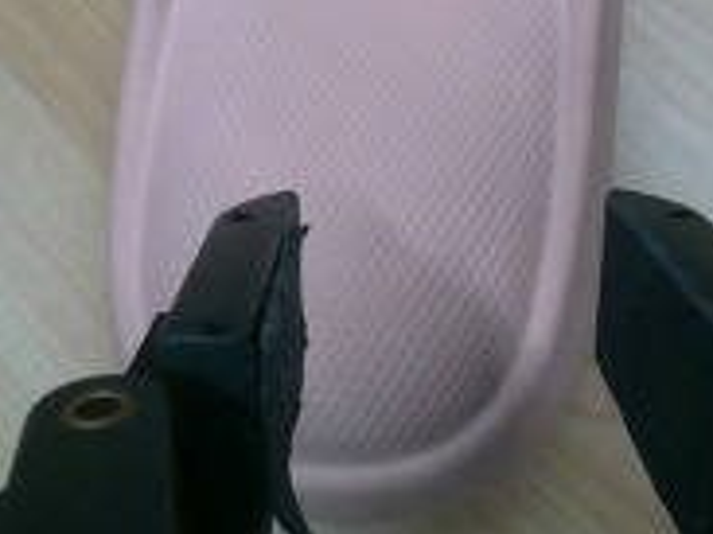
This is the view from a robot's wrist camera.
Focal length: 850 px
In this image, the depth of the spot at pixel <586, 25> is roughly 14.1cm.
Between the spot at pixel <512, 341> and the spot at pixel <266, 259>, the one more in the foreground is the spot at pixel <266, 259>.
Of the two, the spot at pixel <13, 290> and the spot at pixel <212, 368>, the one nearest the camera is the spot at pixel <212, 368>.
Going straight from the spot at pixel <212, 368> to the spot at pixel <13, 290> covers 11.7cm.
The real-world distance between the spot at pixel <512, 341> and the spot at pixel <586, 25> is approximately 5.5cm.
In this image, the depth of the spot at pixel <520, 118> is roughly 13.8cm.
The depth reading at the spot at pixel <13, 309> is 17.3cm.
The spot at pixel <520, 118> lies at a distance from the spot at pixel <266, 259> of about 6.9cm.
